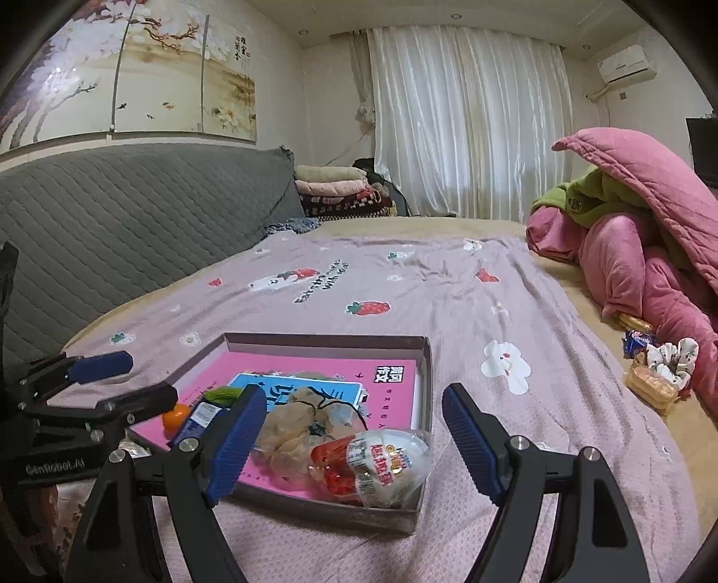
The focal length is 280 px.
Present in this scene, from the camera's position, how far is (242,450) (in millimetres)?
82

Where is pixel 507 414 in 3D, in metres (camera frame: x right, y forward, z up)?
(0.143, 0.222, -0.096)

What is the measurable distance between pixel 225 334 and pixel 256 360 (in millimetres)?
79

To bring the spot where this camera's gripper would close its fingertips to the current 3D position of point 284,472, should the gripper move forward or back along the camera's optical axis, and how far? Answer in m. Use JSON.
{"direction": "forward", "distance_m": 0.041}

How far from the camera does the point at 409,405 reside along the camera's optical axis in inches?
9.92

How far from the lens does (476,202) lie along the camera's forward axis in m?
2.360

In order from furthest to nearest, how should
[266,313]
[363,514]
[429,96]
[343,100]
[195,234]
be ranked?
[343,100]
[429,96]
[195,234]
[266,313]
[363,514]

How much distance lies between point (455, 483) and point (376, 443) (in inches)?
3.23

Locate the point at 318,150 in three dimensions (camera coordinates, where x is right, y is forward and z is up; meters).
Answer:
(-0.395, 2.498, 1.707)

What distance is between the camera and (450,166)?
2.285 metres

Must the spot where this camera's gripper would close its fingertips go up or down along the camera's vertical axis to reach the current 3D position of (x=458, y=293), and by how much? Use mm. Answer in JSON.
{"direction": "up", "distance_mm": 76}

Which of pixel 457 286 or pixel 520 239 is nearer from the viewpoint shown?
pixel 457 286

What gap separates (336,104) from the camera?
2.263 meters

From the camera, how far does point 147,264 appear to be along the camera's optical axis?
0.715 metres

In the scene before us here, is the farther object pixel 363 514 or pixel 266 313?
pixel 266 313

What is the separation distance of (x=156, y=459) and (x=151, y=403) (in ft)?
0.241

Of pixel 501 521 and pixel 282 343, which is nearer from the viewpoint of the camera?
pixel 501 521

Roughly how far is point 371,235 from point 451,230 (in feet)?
1.144

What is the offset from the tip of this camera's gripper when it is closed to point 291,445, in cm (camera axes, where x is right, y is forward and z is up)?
(-4.8, 4.8, -5.8)

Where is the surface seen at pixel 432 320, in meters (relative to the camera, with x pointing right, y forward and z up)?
(0.119, 0.421, -0.011)

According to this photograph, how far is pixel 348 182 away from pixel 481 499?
1.957m

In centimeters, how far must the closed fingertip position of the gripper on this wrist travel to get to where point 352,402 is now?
15.1

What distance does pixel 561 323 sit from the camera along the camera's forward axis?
33.1 cm

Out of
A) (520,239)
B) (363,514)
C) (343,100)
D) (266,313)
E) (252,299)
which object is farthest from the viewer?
(343,100)

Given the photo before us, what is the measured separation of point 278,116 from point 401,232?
176.6 centimetres

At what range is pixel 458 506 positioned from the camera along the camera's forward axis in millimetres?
147

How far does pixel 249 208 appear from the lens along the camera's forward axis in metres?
1.280
